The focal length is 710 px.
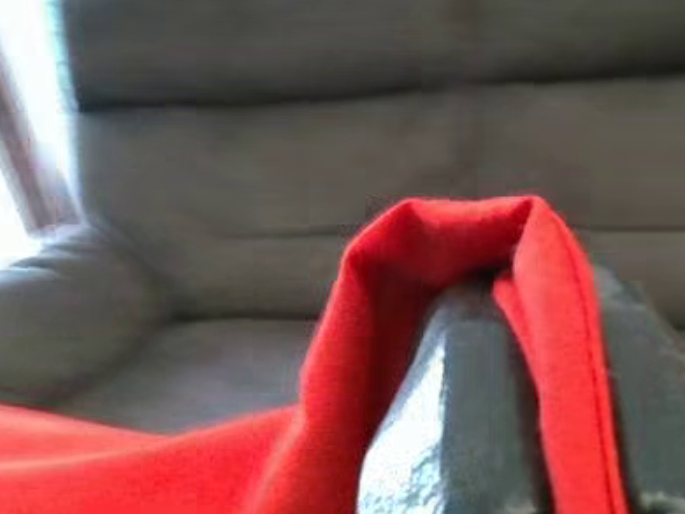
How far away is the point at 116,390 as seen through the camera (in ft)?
3.00

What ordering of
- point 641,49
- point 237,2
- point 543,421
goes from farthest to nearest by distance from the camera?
point 237,2, point 641,49, point 543,421

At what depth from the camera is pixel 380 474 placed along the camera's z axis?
0.193 feet

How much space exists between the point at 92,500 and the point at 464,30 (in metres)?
0.89

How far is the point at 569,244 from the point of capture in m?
0.07

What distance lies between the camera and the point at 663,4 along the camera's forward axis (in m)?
0.80

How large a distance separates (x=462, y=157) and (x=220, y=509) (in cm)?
88.4

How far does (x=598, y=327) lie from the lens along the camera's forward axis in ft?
0.20

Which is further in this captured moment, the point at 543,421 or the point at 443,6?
the point at 443,6

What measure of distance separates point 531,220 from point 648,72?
34.01 inches

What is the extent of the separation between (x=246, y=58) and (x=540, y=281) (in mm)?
1001

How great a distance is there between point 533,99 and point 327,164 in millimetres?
291

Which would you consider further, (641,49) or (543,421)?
(641,49)

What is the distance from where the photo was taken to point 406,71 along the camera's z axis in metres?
0.95

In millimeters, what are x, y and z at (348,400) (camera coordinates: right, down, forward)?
(1, 16, 79)

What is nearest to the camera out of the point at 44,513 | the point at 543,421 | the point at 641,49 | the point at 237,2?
the point at 543,421

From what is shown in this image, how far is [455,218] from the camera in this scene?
0.08 metres

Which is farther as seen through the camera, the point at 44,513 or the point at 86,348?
the point at 86,348

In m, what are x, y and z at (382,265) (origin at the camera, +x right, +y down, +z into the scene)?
(0.005, 0.001, 0.086)

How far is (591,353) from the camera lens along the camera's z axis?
58mm

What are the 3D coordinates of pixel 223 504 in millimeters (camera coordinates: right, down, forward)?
(-15, 32, 92)

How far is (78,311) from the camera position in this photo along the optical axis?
1006 millimetres

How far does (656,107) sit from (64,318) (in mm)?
802
